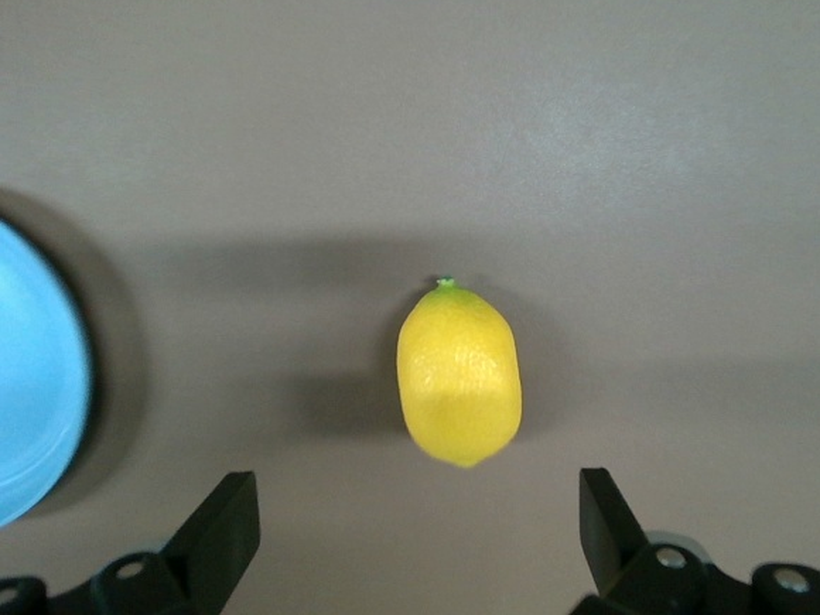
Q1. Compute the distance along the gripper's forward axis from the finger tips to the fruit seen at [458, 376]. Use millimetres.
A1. 84 mm forward.

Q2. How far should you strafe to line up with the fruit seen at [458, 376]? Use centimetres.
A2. My estimate is 1.3 cm right.

